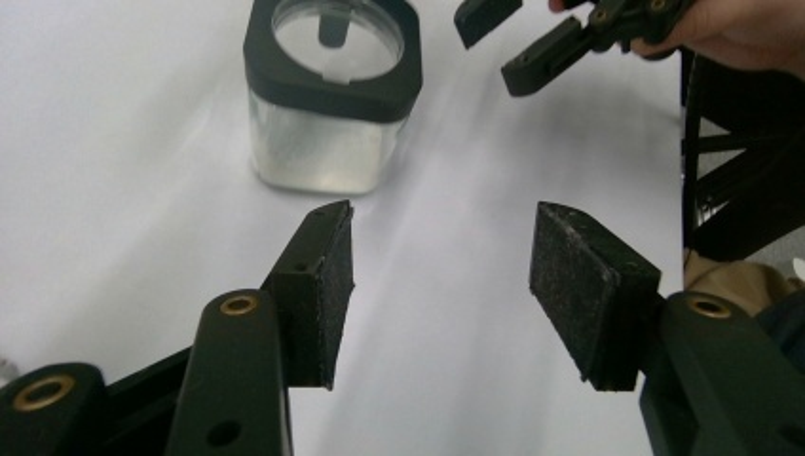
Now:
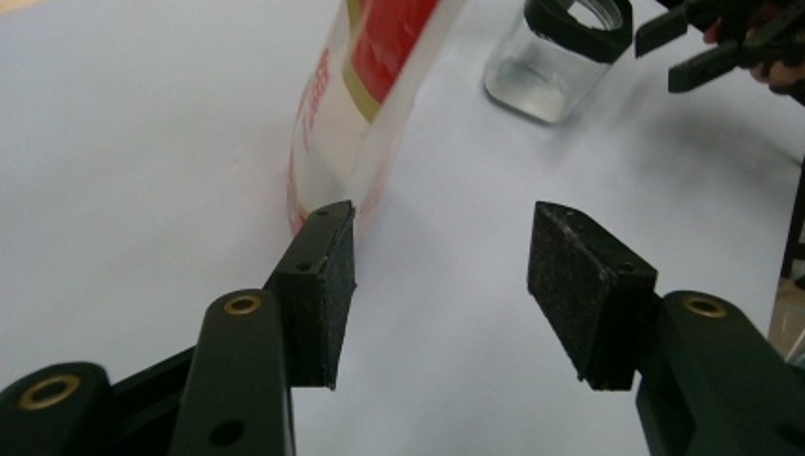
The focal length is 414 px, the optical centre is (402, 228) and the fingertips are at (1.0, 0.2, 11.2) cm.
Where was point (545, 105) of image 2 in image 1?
[351, 171]
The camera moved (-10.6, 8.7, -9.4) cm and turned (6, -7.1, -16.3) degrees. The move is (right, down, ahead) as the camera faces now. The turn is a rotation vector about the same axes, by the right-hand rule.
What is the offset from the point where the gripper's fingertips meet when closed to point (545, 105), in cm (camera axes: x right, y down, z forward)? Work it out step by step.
Same point in image 1: (351, 171)
Lens distortion: small
Without the rotation = (351, 171) rotated by (-6, 7.1, 16.3) degrees = (414, 210)
Parallax in x = 414 - 545 = -131 px
Pixels from centre = 414 - 402 = 12 px
Depth = (focal length * move right - pixels from centre * move ahead) / parallax = (414 * (-10.6) - 12 * (-9.4)) / (-131) = (-4388.4 - (-112.8)) / (-131) = -4275.6 / (-131) = 32.6 cm
Right of the camera = (x - centre x) * depth / focal length = (545 - 402) * 32.6 / 414 = 11.3 cm
Down from the camera = (y - centre y) * depth / focal length = (105 - 228) * 32.6 / 414 = -9.7 cm
Offset = (right, down, depth) - fingertips = (11.3, -9.7, 32.6) - (1.0, 0.2, 11.2) = (10.3, -9.9, 21.4) cm
Between the fingers? no
